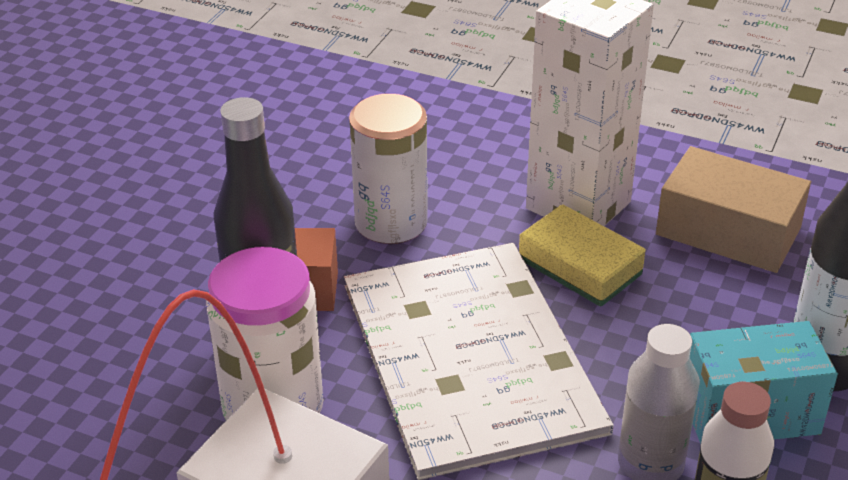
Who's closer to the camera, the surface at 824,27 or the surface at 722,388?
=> The surface at 722,388.
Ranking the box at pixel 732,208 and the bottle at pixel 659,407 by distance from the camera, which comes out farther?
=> The box.
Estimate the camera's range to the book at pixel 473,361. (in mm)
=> 1059 millimetres.
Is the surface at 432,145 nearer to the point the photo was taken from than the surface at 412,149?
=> No.
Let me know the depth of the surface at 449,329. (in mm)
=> 1087 millimetres.
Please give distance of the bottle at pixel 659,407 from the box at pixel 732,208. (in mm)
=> 279 millimetres.
